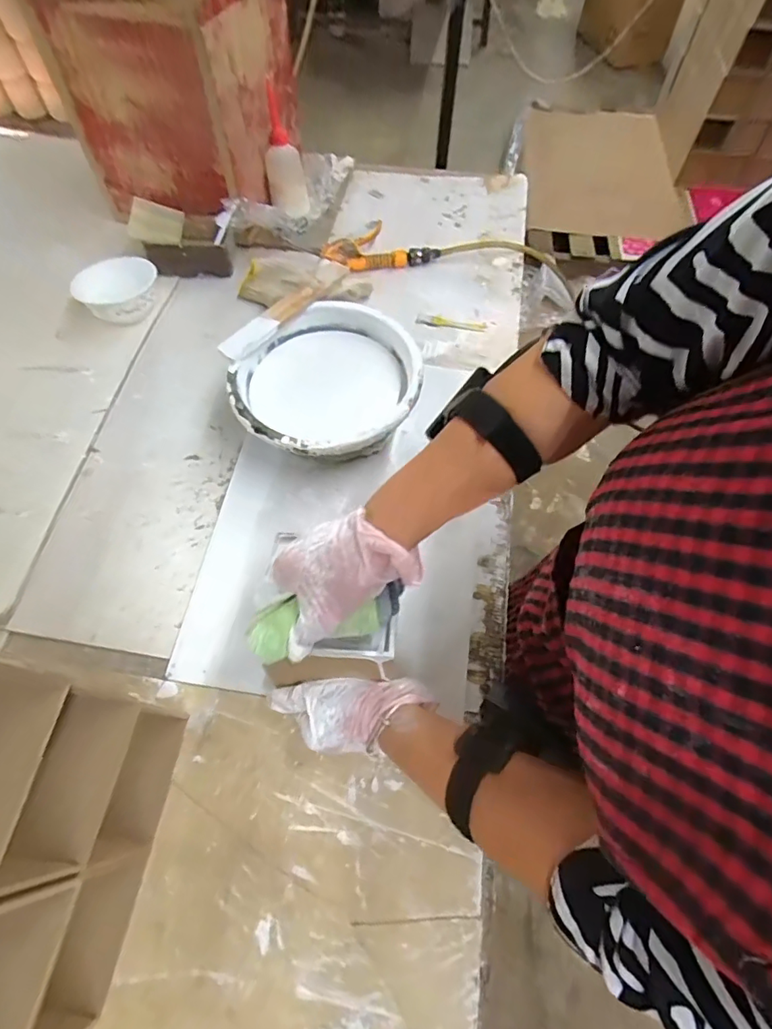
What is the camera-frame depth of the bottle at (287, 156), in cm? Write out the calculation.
Edges: (270, 77), (293, 218)
Physical span across the view ≈ 22.6 cm
Span in the image = √((293 - 270)² + (218 - 77)²) = 143 px
Focal length ≈ 500 px
Depth = focal length × physical span / span in the image = 500 × 22.6 / 143 = 79.0 cm
